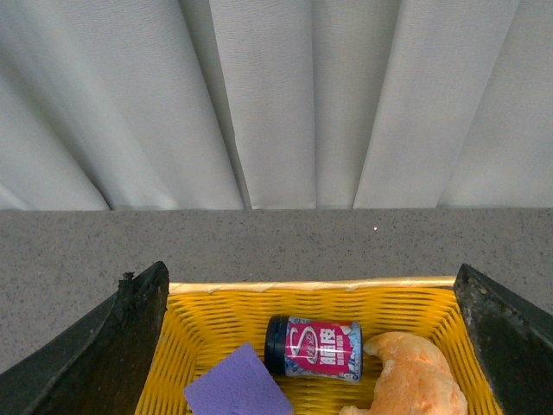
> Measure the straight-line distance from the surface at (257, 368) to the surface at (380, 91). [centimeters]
24.4
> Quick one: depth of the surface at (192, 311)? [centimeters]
31.4
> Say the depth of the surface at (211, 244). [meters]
0.406
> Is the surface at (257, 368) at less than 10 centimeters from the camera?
no
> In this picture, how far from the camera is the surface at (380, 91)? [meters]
0.292
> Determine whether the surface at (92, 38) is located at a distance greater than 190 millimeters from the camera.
yes
